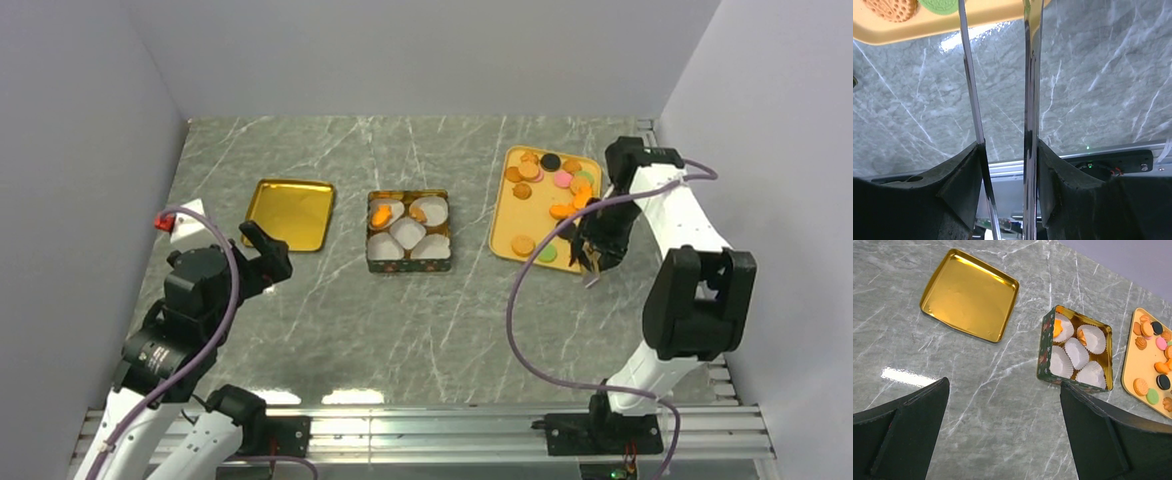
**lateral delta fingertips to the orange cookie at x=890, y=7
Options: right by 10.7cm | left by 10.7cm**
left by 10.7cm

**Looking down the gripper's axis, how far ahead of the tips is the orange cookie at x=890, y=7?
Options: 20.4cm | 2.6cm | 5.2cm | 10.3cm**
10.3cm

